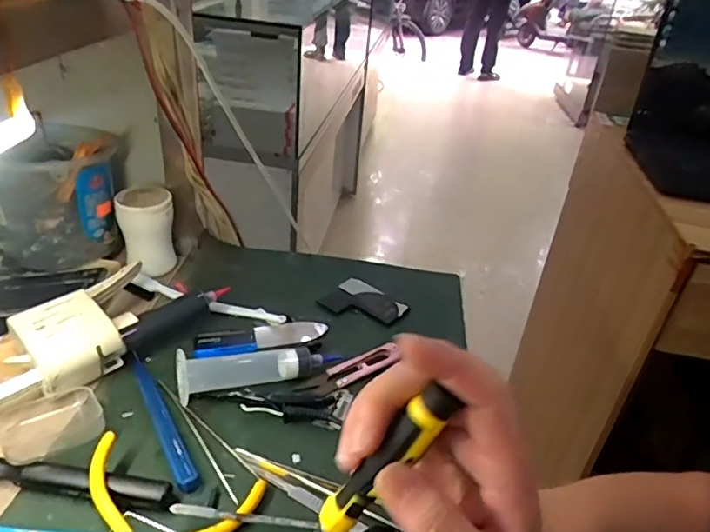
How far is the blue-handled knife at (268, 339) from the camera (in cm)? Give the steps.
Edges: (194, 347), (327, 330)
Actual size parallel to the image plane: about 12.5 cm
Size in the image = sqrt((327 - 194)^2 + (347 - 330)^2) = 134 px
Focal length: about 540 px
Distance = focal length * actual size / size in the image = 540 * 12.5 / 134 = 50.4 cm
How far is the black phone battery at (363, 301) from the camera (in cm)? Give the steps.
Edges: (317, 301), (409, 308)
Actual size parallel to the image plane: about 9.4 cm
Size in the image = sqrt((409 - 317)^2 + (308 - 301)^2) = 92 px
Distance = focal length * actual size / size in the image = 540 * 9.4 / 92 = 55.2 cm
